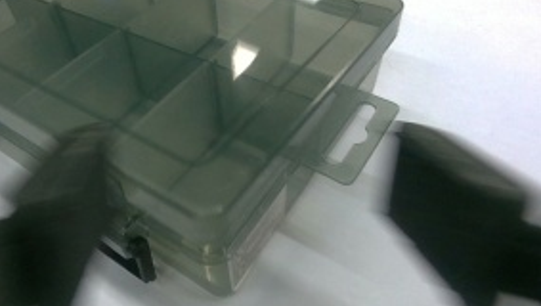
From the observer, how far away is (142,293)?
141 mm

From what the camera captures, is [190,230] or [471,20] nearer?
[190,230]

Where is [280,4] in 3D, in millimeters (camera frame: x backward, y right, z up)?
(-200, 4, 70)

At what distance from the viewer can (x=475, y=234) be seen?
74 millimetres

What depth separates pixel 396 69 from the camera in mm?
227

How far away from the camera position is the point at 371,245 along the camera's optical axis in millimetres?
157

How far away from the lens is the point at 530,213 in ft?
0.232

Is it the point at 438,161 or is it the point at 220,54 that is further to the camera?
the point at 220,54

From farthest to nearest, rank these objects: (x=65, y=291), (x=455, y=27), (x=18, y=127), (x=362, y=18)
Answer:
(x=455, y=27) > (x=362, y=18) > (x=18, y=127) > (x=65, y=291)

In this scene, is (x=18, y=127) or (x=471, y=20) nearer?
(x=18, y=127)

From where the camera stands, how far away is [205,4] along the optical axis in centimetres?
22.4

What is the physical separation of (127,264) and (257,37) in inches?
4.35

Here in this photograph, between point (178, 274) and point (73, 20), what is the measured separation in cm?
13.8

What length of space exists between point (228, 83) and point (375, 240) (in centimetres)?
8.4

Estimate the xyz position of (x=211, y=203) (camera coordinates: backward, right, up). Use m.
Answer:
(-0.117, -0.017, -0.014)

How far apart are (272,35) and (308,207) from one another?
8.0 cm

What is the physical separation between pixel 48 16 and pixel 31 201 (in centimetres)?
17.1

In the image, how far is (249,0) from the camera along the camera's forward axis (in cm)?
22.0

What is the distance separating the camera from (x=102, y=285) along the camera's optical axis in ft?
0.468

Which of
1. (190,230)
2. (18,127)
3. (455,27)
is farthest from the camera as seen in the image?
(455,27)

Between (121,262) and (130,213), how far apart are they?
2.7 centimetres

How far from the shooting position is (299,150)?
13.8cm

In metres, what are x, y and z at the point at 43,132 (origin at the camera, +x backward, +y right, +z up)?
(-0.135, -0.079, 0.007)
